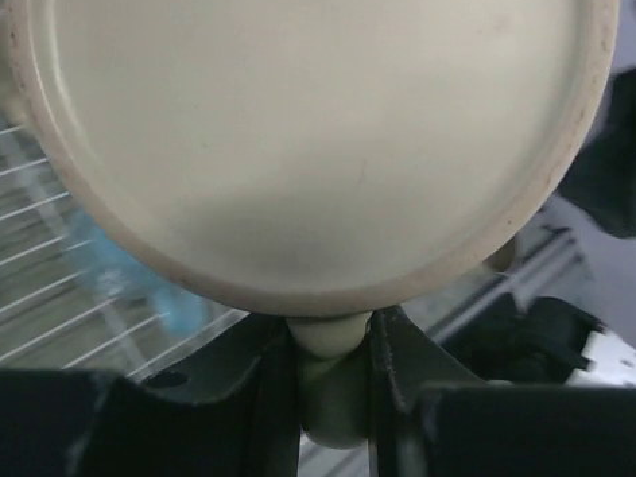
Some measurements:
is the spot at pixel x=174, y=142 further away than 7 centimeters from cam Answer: Yes.
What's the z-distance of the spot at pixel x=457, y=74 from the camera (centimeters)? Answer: 8.4
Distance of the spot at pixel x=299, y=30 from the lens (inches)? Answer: 3.2
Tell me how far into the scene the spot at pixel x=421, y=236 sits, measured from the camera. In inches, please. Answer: 3.5
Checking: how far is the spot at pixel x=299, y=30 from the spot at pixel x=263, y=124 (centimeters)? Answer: 1.6
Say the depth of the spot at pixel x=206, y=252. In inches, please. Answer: 3.5
